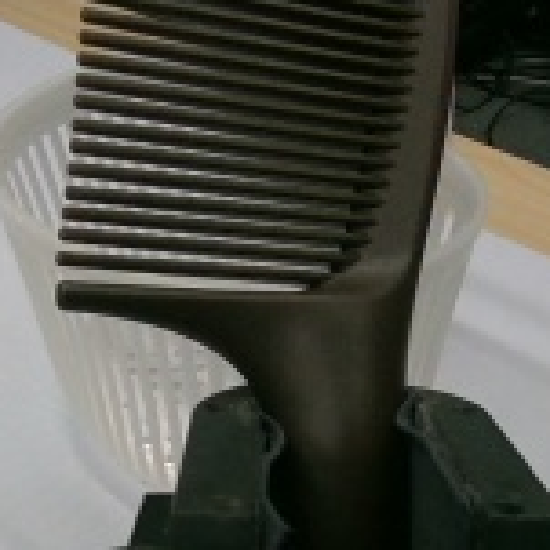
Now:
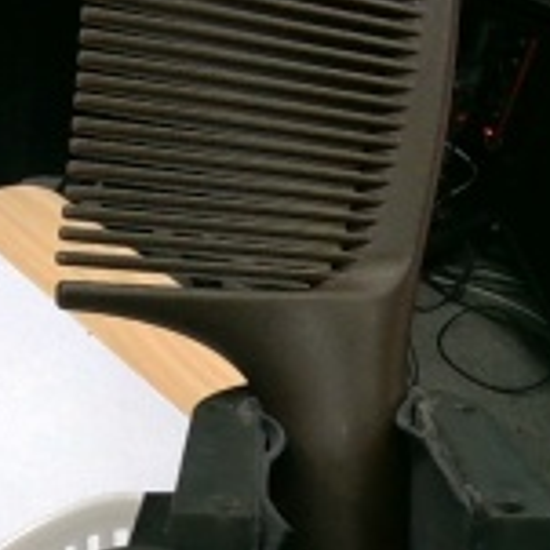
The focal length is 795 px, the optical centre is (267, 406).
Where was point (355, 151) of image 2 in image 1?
moved
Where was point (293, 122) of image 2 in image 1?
moved
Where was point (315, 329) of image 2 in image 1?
moved
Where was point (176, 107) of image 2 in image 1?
moved
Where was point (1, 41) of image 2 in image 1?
out of view
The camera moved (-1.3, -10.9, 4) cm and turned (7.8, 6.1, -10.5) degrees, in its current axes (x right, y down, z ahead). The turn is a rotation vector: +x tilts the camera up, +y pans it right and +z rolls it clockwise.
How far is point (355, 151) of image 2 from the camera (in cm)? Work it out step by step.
Same point in image 1: it moved, so can't triangulate
Depth ~ 8.8 cm
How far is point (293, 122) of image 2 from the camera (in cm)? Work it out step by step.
Same point in image 1: it moved, so can't triangulate
Depth ~ 8.7 cm
